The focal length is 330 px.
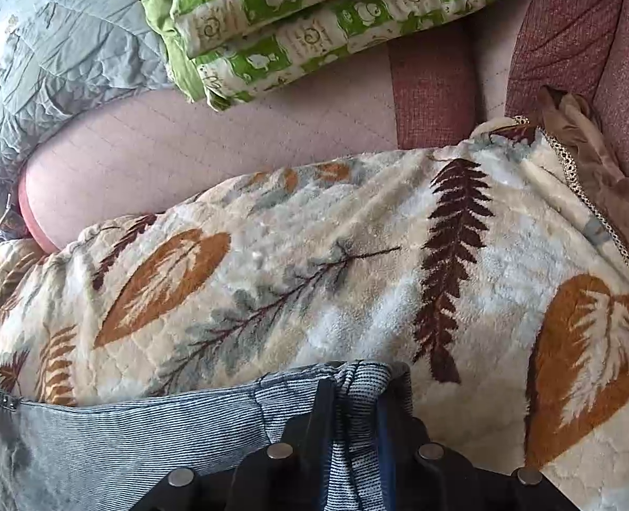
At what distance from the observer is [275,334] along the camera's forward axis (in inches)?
8.56

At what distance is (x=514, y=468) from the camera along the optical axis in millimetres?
123

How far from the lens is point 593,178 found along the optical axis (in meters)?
0.217

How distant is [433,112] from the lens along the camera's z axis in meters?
0.330

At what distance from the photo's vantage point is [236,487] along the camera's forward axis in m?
0.058

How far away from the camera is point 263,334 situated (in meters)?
0.222

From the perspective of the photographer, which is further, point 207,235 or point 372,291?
point 207,235

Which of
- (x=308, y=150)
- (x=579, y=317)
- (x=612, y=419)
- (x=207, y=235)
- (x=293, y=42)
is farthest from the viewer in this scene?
(x=308, y=150)

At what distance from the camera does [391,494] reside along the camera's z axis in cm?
6.0

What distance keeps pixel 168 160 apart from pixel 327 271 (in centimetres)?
28.3

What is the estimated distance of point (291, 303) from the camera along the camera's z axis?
0.764ft

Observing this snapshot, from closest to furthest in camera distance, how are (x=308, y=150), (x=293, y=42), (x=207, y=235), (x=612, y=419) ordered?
(x=612, y=419)
(x=293, y=42)
(x=207, y=235)
(x=308, y=150)

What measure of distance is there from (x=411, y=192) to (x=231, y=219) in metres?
0.181

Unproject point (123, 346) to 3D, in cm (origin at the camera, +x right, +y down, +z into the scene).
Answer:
(-18.0, 7.7, 25.5)

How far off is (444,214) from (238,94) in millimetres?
215

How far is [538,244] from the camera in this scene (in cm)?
21.5

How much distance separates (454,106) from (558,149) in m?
0.133

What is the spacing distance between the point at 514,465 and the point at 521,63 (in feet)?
1.259

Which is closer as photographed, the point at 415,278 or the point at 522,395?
the point at 522,395

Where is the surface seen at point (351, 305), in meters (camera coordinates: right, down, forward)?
(0.025, 0.034, 0.216)

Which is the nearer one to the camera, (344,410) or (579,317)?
(344,410)

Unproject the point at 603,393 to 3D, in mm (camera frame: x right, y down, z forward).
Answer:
(179, 79, 126)

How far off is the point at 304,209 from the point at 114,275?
0.237 meters
